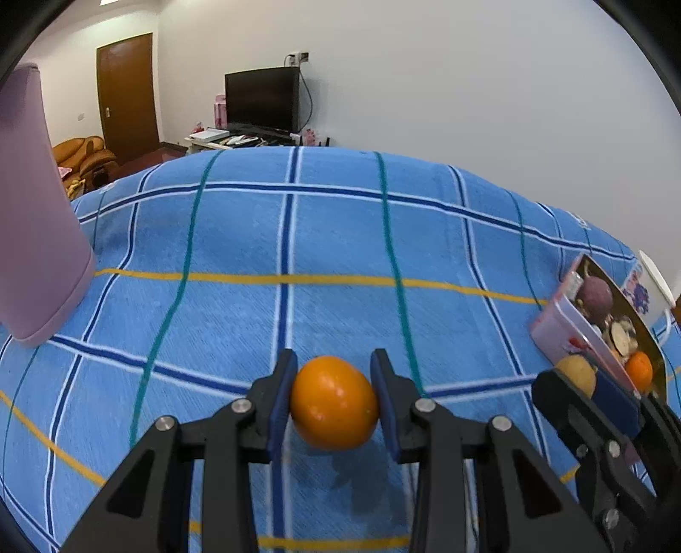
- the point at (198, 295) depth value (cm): 16.7
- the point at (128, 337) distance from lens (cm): 13.3
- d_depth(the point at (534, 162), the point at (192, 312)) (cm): 60.2
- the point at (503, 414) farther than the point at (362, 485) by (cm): 2.2
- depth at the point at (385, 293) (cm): 17.5
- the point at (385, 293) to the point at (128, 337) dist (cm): 18.0
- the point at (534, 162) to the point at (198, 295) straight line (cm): 125.1
